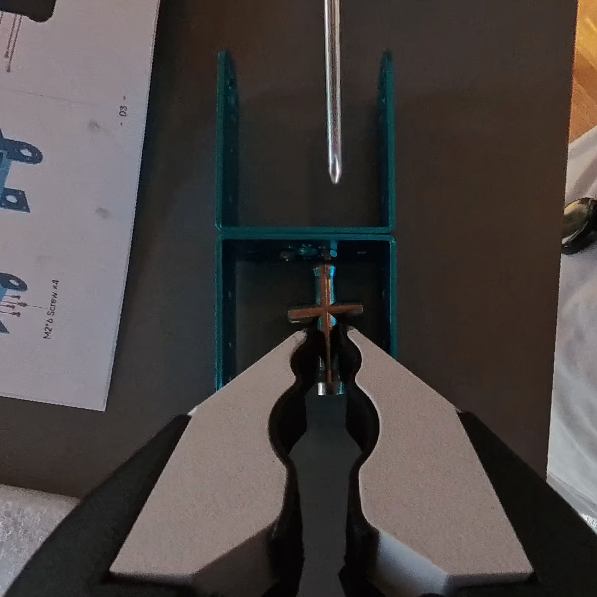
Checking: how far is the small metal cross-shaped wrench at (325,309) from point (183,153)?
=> 8.2 centimetres.
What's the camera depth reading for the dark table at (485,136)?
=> 17.1 centimetres.
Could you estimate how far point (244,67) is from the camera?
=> 17.9 centimetres.
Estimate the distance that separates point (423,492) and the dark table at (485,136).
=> 14.6 centimetres.
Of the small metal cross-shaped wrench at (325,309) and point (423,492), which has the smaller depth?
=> Point (423,492).
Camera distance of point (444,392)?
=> 15.2 centimetres.
